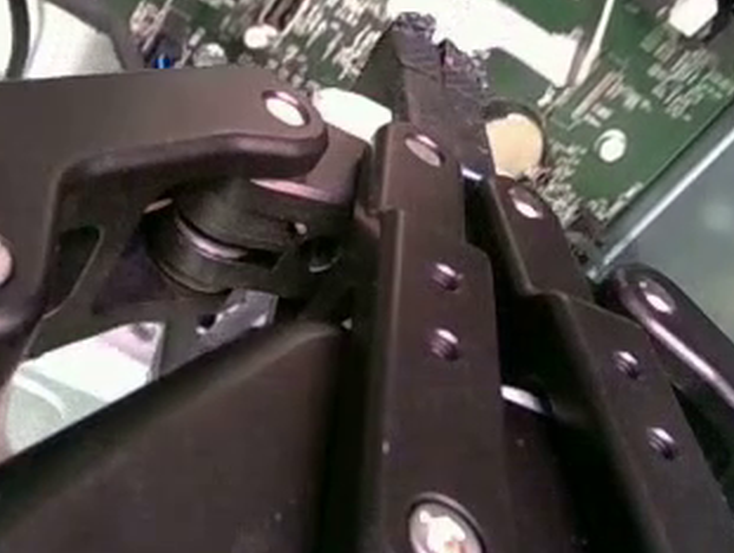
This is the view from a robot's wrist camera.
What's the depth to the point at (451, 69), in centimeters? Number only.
15.5
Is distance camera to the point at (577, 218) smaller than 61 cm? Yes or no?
yes
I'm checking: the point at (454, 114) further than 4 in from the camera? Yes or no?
yes
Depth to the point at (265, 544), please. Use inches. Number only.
2.6
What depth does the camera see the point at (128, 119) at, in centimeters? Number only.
9.5
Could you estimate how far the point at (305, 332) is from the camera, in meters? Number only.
0.089
